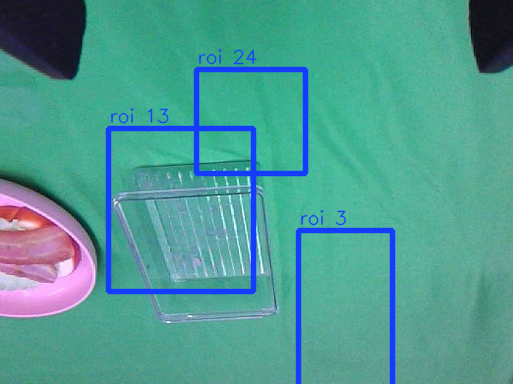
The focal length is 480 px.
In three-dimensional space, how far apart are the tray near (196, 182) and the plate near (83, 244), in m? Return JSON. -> {"value_m": 0.140}
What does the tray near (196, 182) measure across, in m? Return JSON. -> {"value_m": 0.141}
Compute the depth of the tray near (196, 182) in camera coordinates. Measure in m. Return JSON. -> {"value_m": 0.459}
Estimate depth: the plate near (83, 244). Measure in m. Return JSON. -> {"value_m": 0.492}
